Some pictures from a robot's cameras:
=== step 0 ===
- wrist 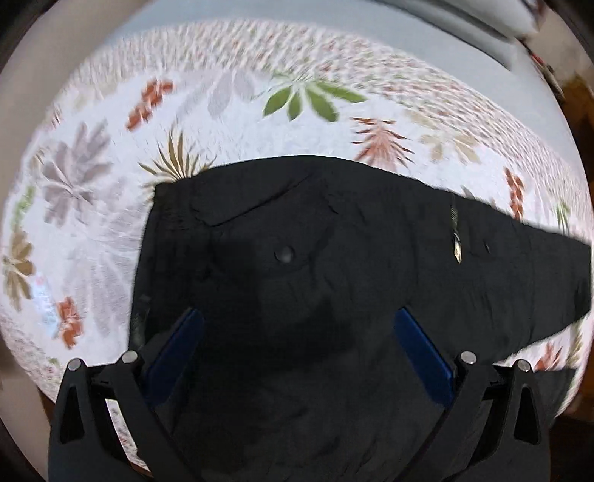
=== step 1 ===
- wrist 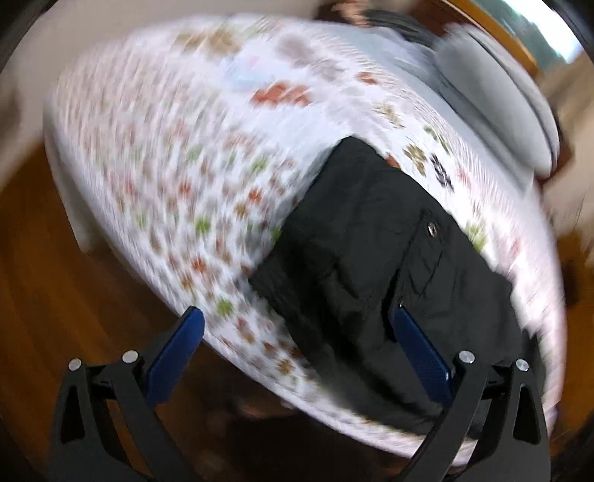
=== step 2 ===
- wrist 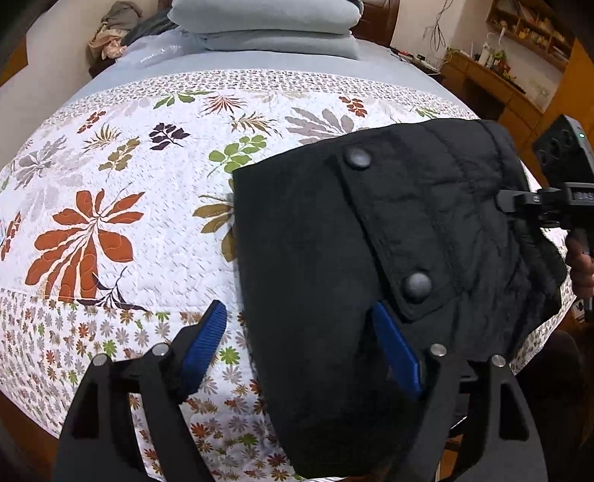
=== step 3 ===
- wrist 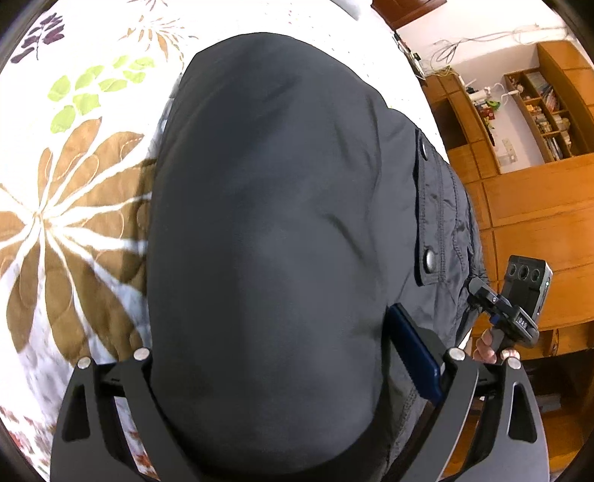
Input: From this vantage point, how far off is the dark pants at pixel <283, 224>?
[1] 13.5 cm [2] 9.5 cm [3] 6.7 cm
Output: 3
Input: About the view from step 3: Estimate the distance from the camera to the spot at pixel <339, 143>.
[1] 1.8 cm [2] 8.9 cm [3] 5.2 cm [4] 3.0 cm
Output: 2
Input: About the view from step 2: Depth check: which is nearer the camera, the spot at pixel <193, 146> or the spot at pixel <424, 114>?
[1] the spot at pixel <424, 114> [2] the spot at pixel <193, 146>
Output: 2
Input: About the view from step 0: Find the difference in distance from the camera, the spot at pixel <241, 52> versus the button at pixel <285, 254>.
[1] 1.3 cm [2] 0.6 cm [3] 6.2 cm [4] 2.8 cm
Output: 3
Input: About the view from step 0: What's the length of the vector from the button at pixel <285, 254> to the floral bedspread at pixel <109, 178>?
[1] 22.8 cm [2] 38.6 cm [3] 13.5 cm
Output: 1
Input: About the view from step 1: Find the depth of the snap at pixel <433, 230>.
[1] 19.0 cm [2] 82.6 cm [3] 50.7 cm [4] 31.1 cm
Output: 1
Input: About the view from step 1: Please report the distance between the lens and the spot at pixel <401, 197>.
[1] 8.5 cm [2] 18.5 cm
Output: 2
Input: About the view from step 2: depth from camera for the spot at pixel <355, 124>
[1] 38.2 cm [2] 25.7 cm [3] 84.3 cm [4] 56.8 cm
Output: 1
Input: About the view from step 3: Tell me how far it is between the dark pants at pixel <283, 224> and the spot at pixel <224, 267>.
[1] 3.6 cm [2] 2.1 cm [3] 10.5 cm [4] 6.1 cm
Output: 2
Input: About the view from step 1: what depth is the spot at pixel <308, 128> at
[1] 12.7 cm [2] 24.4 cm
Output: 2
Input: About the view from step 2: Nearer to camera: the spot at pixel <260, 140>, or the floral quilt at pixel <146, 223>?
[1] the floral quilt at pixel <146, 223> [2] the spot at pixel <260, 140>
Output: 1
